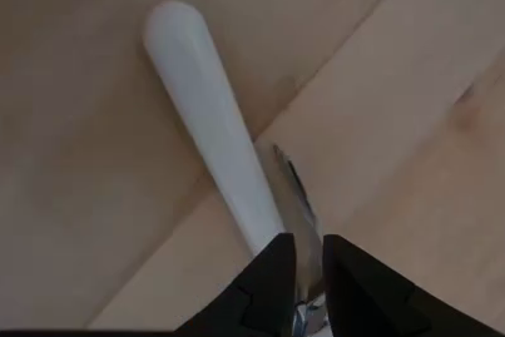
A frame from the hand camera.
What's the camera depth reading for the handle at column 207, row 113? Answer in a sentence. -> The handle at column 207, row 113 is at a depth of 5 inches.
Should the hand be moved left or right to match up with the handle at column 207, row 113? Answer in a sentence. -> To line up with the handle at column 207, row 113, the gripper must shift left.
